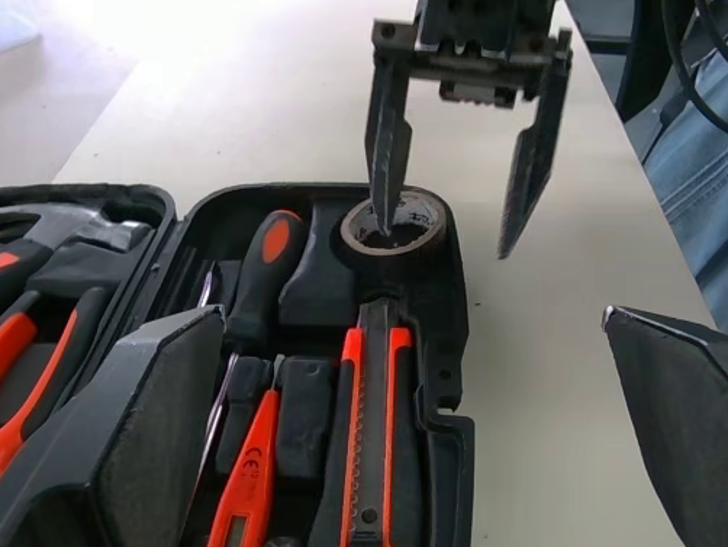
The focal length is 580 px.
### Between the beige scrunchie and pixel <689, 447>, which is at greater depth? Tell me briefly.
There isn't a beige scrunchie in this view.

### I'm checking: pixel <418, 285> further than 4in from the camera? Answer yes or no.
Yes

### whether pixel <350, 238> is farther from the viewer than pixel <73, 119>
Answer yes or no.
No

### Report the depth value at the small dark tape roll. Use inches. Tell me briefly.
Seen from the camera, the small dark tape roll lies at a depth of 11.2in.

